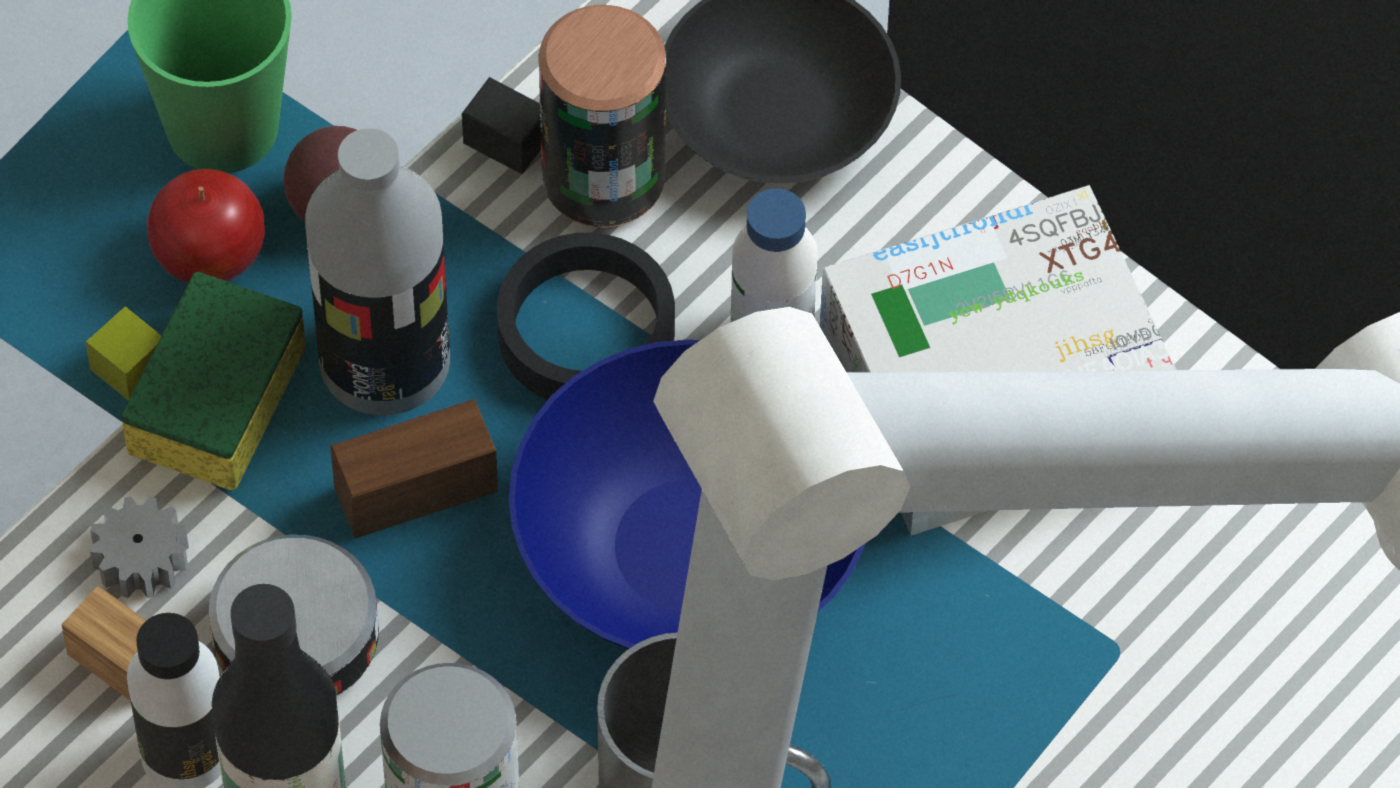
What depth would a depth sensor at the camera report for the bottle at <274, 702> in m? 2.64
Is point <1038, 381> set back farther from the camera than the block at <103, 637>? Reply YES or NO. NO
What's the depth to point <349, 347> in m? 2.86
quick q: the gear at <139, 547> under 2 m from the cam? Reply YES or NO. NO
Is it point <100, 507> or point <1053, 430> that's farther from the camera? point <100, 507>
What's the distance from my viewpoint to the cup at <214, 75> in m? 3.01
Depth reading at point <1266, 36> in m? 3.15
